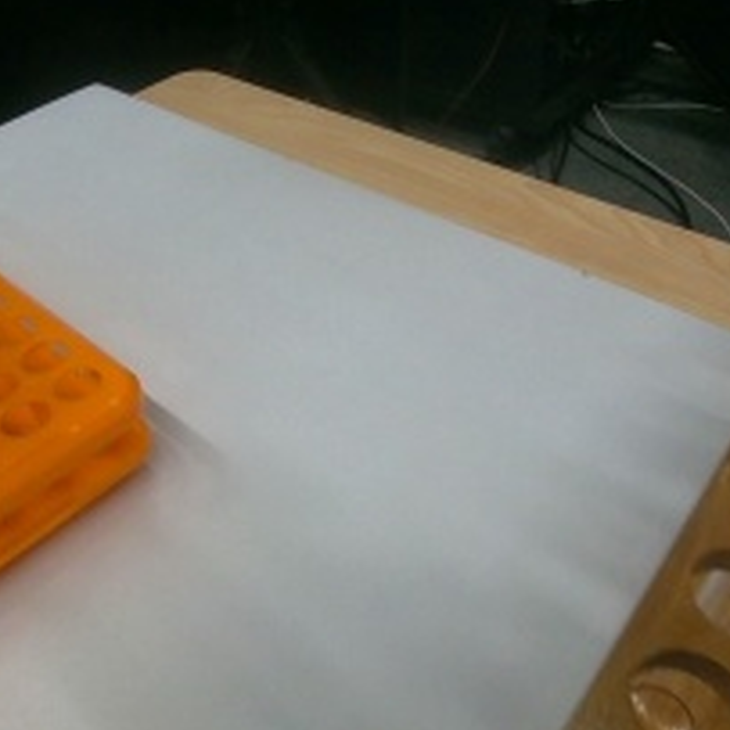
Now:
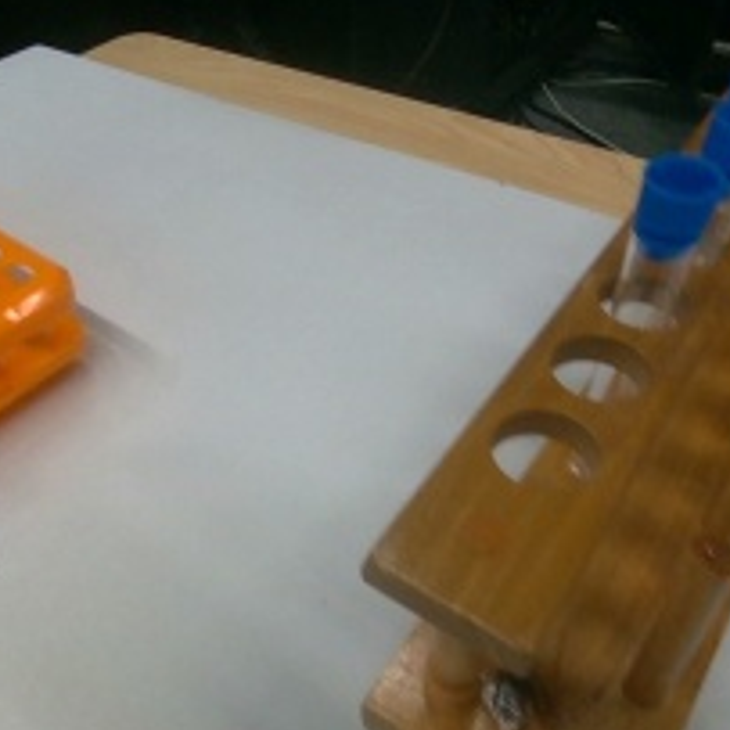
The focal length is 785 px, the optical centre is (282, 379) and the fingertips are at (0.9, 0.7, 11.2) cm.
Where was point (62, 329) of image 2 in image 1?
[130, 434]
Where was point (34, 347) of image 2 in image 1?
[102, 457]
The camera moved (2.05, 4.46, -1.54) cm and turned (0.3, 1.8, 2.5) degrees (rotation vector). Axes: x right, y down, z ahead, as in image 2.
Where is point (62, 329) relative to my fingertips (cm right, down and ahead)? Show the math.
Same point in image 1: (130, 434)
Lens distortion: small
With the camera's turn undone = (130, 434) rotated by (-0.3, -1.8, -2.5) degrees = (107, 446)
Disparity in y = 446 − 329 = 117 px
Pixels from centre = 446 − 379 = 67 px
Depth = (focal length × move down − pixels from centre × move ahead) ÷ disparity = (785 × 4.46 − 67 × (-1.54)) ÷ 117 = (3501.1 − (-103.18)) ÷ 117 = 3604.28 ÷ 117 = 30.8 cm
Right of the camera = (x − centre x) × depth ÷ focal length = (62 − 282) × 30.8 ÷ 785 = -8.6 cm
Down from the camera = (y − centre y) × depth ÷ focal length = (329 − 379) × 30.8 ÷ 785 = -2.0 cm
From the fingertips = (right, down, depth) − fingertips = (-8.6, -2.0, 30.8) − (0.9, 0.7, 11.2) = (-9.5, -2.7, 19.6) cm
Between the fingers? no
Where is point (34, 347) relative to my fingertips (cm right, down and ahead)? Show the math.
Same point in image 1: (102, 457)
Lens distortion: small
With the camera's turn undone = (102, 457) rotated by (-0.3, -1.8, -2.5) degrees = (79, 470)
Disparity in y = 470 − 347 = 123 px
Pixels from centre = 470 − 379 = 91 px
Depth = (focal length × move down − pixels from centre × move ahead) ÷ disparity = (785 × 4.46 − 91 × (-1.54)) ÷ 123 = (3501.1 − (-140.14)) ÷ 123 = 3641.24 ÷ 123 = 29.6 cm
Right of the camera = (x − centre x) × depth ÷ focal length = (34 − 282) × 29.6 ÷ 785 = -9.4 cm
Down from the camera = (y − centre y) × depth ÷ focal length = (347 − 379) × 29.6 ÷ 785 = -1.2 cm
From the fingertips = (right, down, depth) − fingertips = (-9.4, -1.2, 29.6) − (0.9, 0.7, 11.2) = (-10.3, -1.9, 18.4) cm
Between the fingers? no
